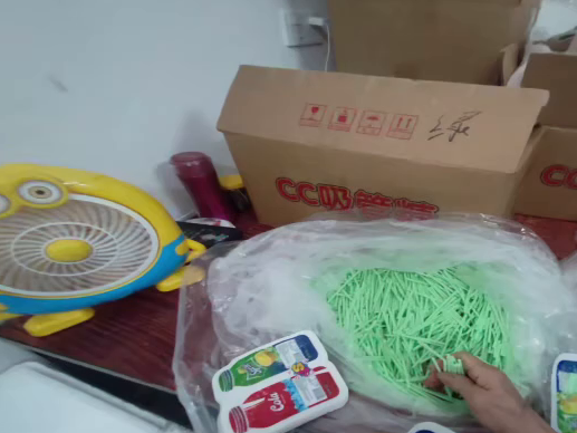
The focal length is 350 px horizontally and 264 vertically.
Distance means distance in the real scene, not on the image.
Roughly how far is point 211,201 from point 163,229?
0.200 m

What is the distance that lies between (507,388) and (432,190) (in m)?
0.336

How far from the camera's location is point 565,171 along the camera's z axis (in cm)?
57.7

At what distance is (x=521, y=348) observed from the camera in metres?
0.342

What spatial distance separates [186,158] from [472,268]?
0.564 metres

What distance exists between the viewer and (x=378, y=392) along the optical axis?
37.1cm

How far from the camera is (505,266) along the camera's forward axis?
36.9cm

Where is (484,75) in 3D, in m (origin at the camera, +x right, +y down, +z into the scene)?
(0.421, -0.416, 0.733)

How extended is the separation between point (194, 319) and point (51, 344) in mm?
216

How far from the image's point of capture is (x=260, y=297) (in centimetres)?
49.5

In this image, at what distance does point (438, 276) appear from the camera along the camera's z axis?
476mm

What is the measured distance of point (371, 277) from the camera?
19.77 inches

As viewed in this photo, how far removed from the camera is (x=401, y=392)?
0.359 m

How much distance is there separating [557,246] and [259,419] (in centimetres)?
62.5

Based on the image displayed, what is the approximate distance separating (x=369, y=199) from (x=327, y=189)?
0.080m

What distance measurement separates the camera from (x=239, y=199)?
0.860m

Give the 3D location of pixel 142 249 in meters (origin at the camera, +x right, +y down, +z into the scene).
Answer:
(-0.200, 0.068, 0.602)

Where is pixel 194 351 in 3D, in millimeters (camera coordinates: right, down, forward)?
(-125, 248, 521)
